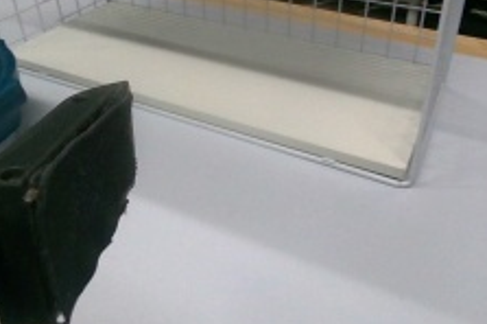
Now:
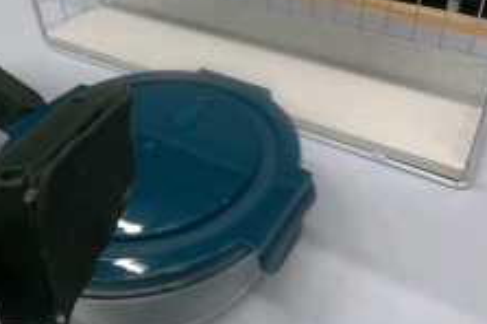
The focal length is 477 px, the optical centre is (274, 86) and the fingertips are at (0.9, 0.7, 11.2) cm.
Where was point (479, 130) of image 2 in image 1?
[421, 132]
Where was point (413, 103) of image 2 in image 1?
[360, 110]
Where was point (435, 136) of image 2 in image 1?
[380, 140]
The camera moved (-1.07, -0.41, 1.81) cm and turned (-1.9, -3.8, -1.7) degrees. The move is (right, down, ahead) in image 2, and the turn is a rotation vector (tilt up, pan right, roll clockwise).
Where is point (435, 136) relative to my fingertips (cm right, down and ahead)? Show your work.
Same point in image 1: (380, 140)
Lens distortion: small
Without the rotation = (380, 140) rotated by (1.9, 3.8, 1.7) degrees = (412, 128)
Shift in x = 412 − 435 = -23 px
Pixels from centre = 412 − 274 = 138 px
Depth = (focal length × move right − pixels from centre × move ahead) ÷ shift = (477 × (-1.07) − 138 × 1.81) ÷ (-23) = (-510.39 − 249.78) ÷ (-23) = -760.17 ÷ (-23) = 33.1 cm
Right of the camera = (x − centre x) × depth ÷ focal length = (435 − 274) × 33.1 ÷ 477 = 11.2 cm
Down from the camera = (y − centre y) × depth ÷ focal length = (136 − 86) × 33.1 ÷ 477 = 3.5 cm
Offset = (right, down, depth) − fingertips = (11.2, 3.5, 33.1) − (0.9, 0.7, 11.2) = (10.3, 2.8, 21.9) cm
Between the fingers? no
